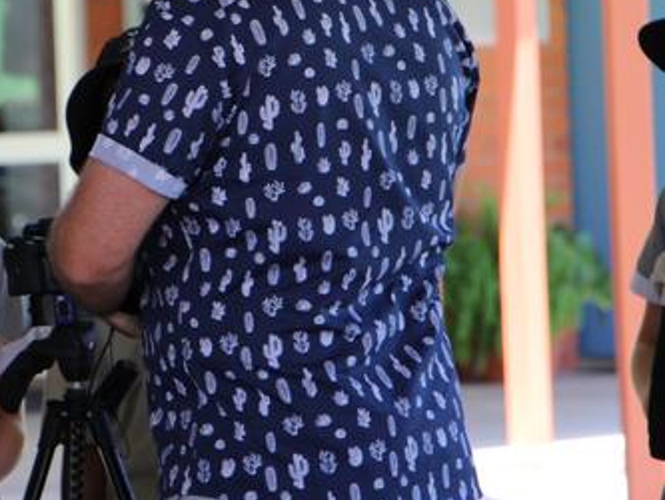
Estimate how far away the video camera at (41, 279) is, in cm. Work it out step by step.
Endpoints: (28, 223), (59, 325)
Real size: about 13.9 cm
Size in pixels = sqrt((59 - 28)^2 + (325 - 223)^2) = 107 px
Focal length: about 4340 px
Distance = focal length * real size / size in pixels = 4340 * 13.9 / 107 = 563.8 cm
